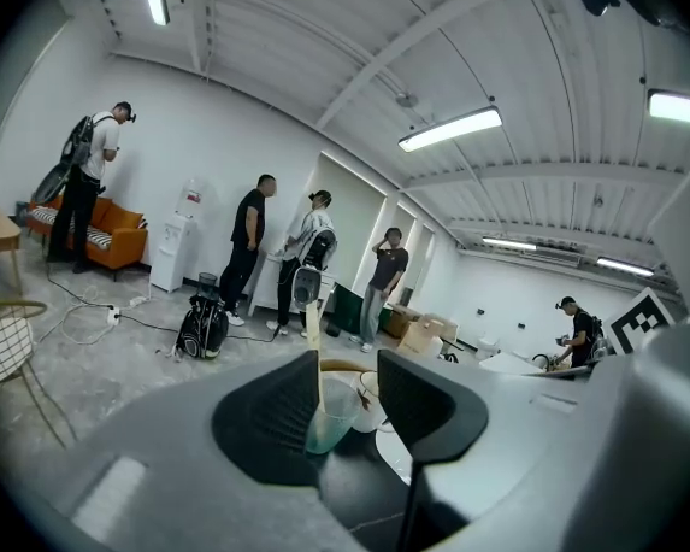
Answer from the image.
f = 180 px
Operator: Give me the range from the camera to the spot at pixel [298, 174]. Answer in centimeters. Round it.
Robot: 242
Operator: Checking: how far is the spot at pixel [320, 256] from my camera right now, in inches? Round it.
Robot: 77
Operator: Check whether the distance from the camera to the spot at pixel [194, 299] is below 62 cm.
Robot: no
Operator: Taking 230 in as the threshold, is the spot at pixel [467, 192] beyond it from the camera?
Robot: no
